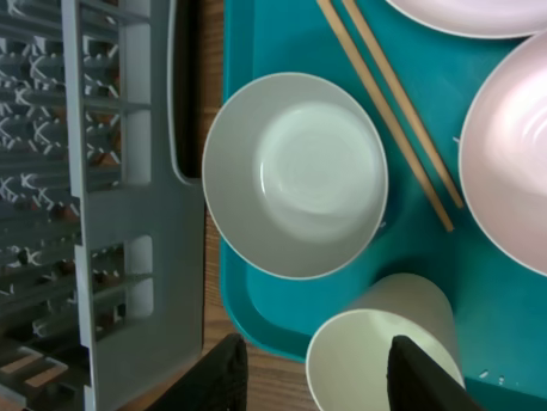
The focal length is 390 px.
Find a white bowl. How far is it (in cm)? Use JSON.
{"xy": [296, 169], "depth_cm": 27.3}
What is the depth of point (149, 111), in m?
0.253
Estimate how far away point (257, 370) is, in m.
0.325
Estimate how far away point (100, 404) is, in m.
0.256
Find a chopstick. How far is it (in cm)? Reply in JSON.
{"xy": [416, 163], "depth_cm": 24.0}
